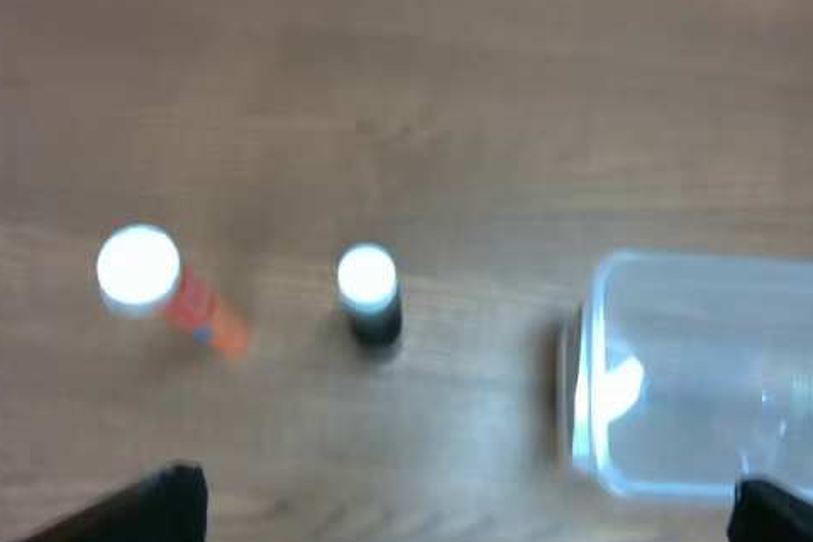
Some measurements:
Left of the end effector or right of it, where's the white cap @ (x=138, y=266)?
=> Left
How far forward, along the gripper's axis, is the white cap @ (x=138, y=266) from the tips of the jaws in meters?
=> Approx. 0.158 meters
distance gripper fingertips→the container @ (x=800, y=373) in meters?
=> Approx. 0.394 meters
